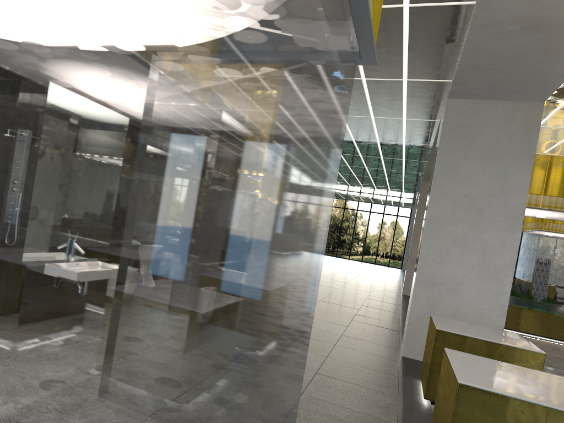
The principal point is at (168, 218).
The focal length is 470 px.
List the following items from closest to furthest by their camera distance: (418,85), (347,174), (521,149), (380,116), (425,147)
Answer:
(521,149) < (418,85) < (380,116) < (425,147) < (347,174)

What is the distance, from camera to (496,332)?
23.9ft

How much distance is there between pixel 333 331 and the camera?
11.0m

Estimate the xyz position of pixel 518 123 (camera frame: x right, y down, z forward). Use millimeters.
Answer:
(6747, -1836, 9032)

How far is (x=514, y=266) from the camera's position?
29.4 feet

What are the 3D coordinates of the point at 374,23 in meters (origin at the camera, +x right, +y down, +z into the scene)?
(1.78, -1.66, 4.02)

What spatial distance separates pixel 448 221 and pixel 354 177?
803 inches

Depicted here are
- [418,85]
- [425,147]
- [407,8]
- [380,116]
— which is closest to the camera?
[407,8]

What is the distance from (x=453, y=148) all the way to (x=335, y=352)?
4757mm

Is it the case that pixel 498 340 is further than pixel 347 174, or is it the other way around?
pixel 347 174

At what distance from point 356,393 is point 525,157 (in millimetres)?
5887

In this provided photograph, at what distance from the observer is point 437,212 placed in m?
9.56

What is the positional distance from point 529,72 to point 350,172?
1961 cm

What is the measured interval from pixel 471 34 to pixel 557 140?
372 inches

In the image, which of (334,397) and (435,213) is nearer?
(334,397)

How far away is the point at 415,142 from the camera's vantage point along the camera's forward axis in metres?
16.5

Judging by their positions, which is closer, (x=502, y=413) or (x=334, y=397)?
(x=502, y=413)

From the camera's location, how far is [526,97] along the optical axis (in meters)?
8.76

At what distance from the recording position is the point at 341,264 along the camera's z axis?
121 ft

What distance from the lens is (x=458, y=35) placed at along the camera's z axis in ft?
26.0

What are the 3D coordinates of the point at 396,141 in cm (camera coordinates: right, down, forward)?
(823, -276, 1687)

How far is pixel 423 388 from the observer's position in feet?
23.7

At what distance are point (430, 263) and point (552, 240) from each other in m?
31.1
